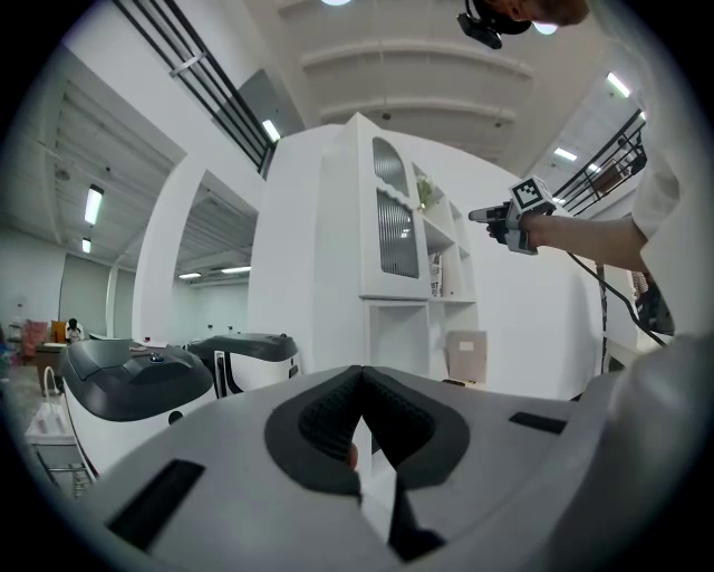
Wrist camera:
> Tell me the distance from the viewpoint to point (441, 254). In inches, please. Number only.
33.7
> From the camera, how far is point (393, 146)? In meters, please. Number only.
0.552
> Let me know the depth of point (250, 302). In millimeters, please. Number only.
1478
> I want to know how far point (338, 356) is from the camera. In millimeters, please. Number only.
402
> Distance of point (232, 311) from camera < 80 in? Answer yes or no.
no
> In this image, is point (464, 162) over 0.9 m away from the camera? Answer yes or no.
yes
